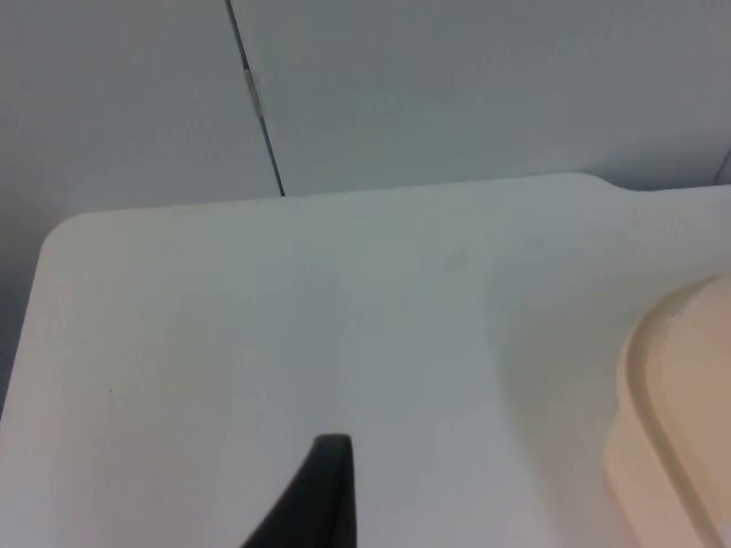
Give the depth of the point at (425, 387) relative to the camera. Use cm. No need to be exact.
52 cm
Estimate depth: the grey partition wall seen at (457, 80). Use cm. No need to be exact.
53 cm
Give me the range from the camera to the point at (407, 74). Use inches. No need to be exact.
21 in
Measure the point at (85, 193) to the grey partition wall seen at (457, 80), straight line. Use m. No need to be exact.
0.34 m
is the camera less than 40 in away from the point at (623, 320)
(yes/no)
yes
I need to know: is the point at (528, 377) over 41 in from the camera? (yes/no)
no
